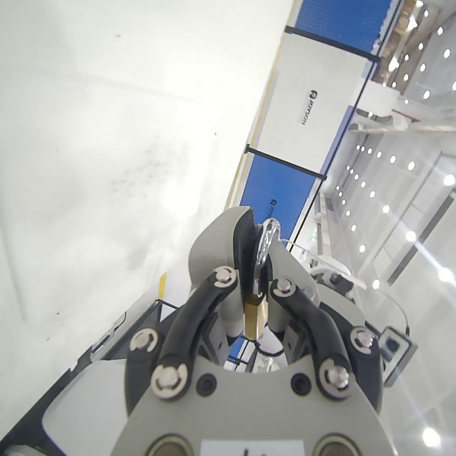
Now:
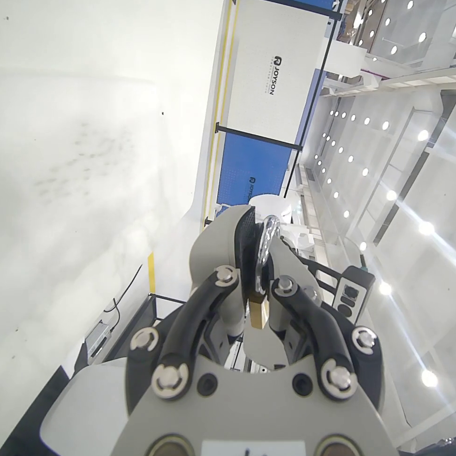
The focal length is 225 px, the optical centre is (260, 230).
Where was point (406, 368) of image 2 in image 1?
[408, 423]
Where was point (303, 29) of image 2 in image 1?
[341, 68]
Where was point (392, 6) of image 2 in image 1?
[429, 53]
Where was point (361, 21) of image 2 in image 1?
[397, 65]
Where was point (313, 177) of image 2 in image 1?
[332, 207]
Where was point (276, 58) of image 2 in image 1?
[312, 92]
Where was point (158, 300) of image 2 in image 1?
[164, 306]
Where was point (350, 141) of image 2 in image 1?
[373, 177]
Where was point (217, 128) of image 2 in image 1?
[247, 149]
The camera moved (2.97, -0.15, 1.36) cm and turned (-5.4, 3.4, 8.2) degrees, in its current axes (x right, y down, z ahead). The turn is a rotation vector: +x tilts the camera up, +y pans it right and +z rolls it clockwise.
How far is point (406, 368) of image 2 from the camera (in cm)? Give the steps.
In image 1: (408, 423)
Lens distortion: too large to triangulate
Estimated depth ≈ 650.1 cm
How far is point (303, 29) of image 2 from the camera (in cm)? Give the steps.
In image 1: (341, 68)
Lens distortion: too large to triangulate
Estimated depth ≈ 237.7 cm
